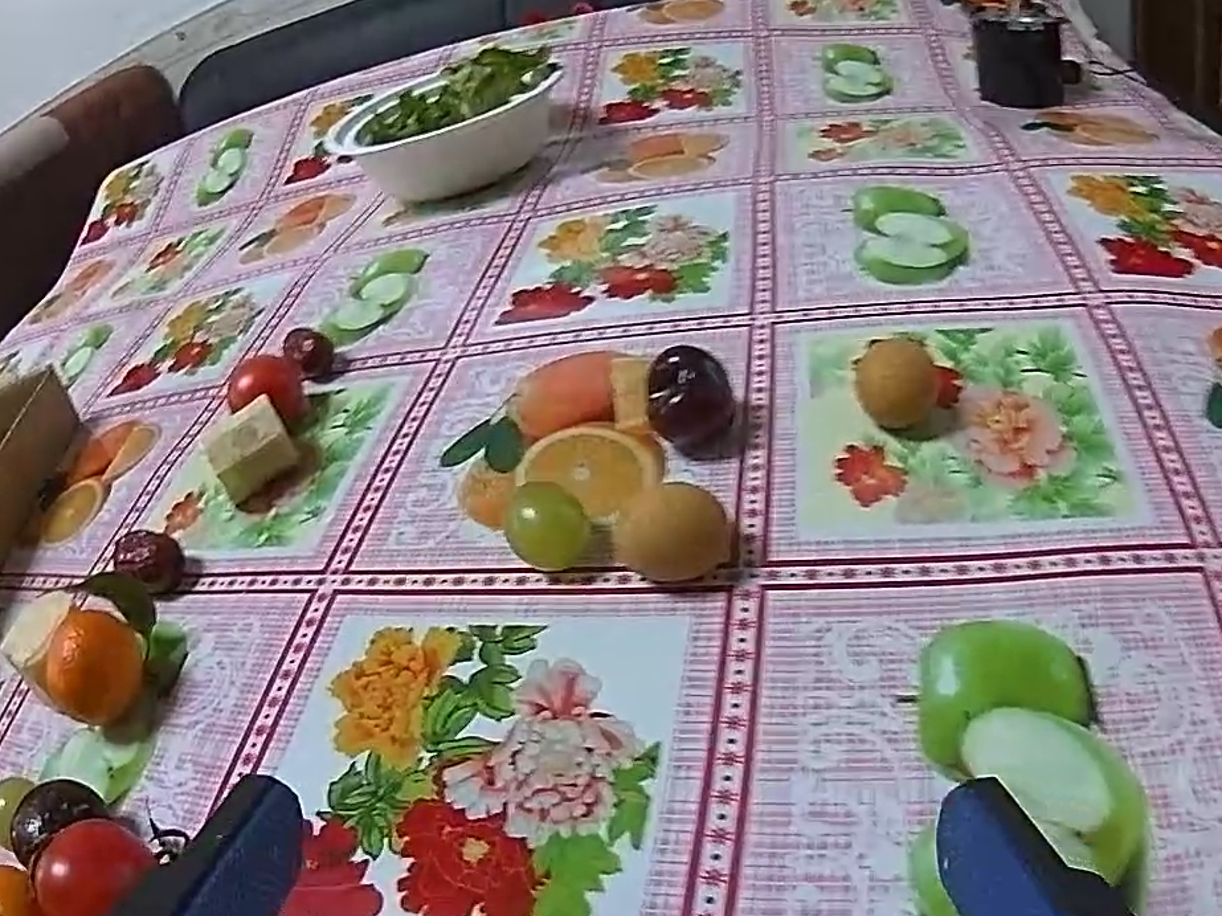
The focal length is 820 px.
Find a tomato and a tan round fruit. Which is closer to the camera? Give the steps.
Tomato: at (92, 865), depth ~ 14.5 cm
Tan round fruit: at (673, 535), depth ~ 19.6 cm
Comparison: 14.5 < 19.6
Answer: tomato
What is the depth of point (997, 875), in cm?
8.9
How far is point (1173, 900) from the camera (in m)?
0.115
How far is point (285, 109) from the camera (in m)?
0.571
